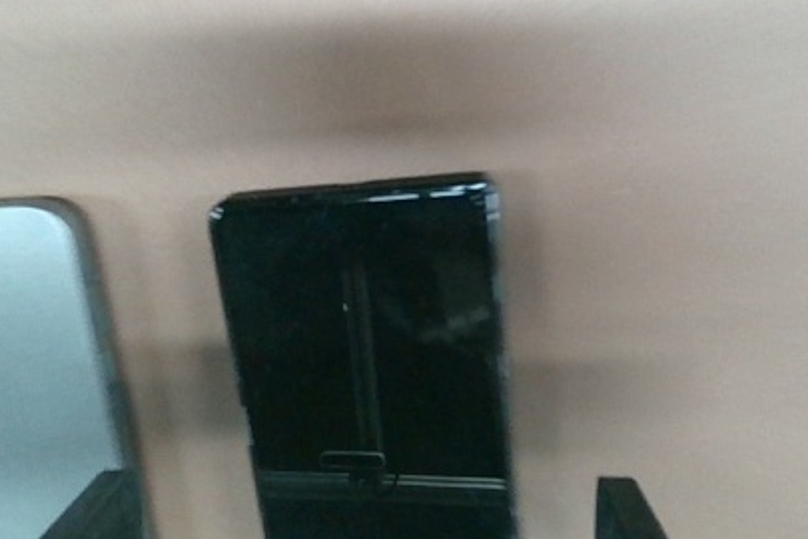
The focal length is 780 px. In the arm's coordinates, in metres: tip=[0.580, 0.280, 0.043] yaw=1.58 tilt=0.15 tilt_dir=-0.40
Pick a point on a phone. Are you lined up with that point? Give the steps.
Phone: at (364, 300)
Going straight down, the gripper lands at: (389, 430)
Offset right in the image ≈ -0.006 m
Offset up in the image ≈ 0.034 m
Image right, in the arm's axes = (cos(yaw), sin(yaw)) = (cos(1.58), sin(1.58)) = (-0.009, 1.000)
Image up, in the arm's axes = (-sin(yaw), cos(yaw)) = (-1.000, -0.009)
Move = offset right · image right + offset up · image up = -0.006 · (-0.009, 1.000) + 0.034 · (-1.000, -0.009) = (-0.034, -0.006) m
Goal = tip + move = (0.580, 0.280) + (-0.034, -0.006) = (0.546, 0.274) m
Length of the move = √((-0.034)² + (-0.006)²) = 0.035 m
Lined up (within 0.02 m)? 0.035 ≥ 0.02, so no
